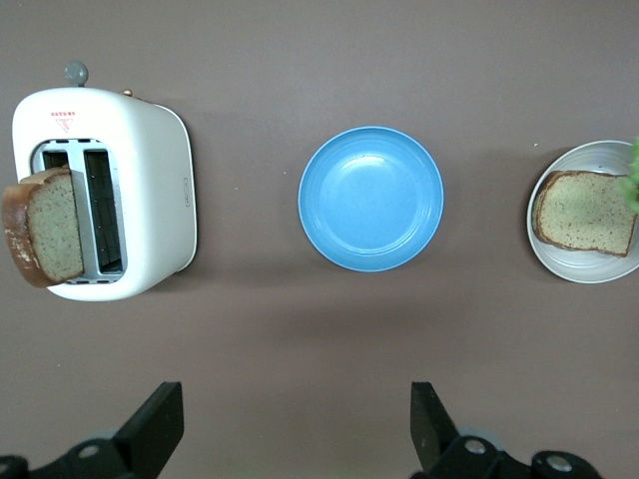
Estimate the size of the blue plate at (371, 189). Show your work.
Real span ≈ 19.8 cm
Edges: (370, 127), (370, 270)
Span in pixels = 270 - 127 = 143 px
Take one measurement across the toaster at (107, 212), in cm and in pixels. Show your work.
Real span ≈ 21.6 cm
Edges: (96, 89), (116, 298)
Span in pixels = √((116 - 96)² + (298 - 89)²) = 210 px
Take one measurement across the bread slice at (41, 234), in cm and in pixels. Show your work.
Real span ≈ 10.4 cm
Edges: (33, 175), (49, 285)
Span in pixels = √((49 - 33)² + (285 - 175)²) = 111 px
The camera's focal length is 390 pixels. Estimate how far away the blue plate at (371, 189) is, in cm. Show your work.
Distance from the camera = focal length · real span / span in pixels = 390 · 19.8 / 143 = 54.0 cm
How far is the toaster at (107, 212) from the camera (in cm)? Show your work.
Distance from the camera = focal length · real span / span in pixels = 390 · 21.6 / 210 = 40.1 cm
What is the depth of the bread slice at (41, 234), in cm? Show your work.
Distance from the camera = focal length · real span / span in pixels = 390 · 10.4 / 111 = 36.5 cm
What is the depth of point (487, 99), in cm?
52.7
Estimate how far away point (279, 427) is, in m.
0.625
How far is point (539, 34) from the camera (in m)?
0.510
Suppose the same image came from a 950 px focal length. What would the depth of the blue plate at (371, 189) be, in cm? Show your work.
Distance from the camera = focal length · real span / span in pixels = 950 · 19.8 / 143 = 131.5 cm
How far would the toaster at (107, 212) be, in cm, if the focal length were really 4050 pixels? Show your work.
Distance from the camera = focal length · real span / span in pixels = 4050 · 21.6 / 210 = 416.6 cm
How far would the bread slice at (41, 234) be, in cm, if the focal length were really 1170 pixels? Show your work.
Distance from the camera = focal length · real span / span in pixels = 1170 · 10.4 / 111 = 109.6 cm
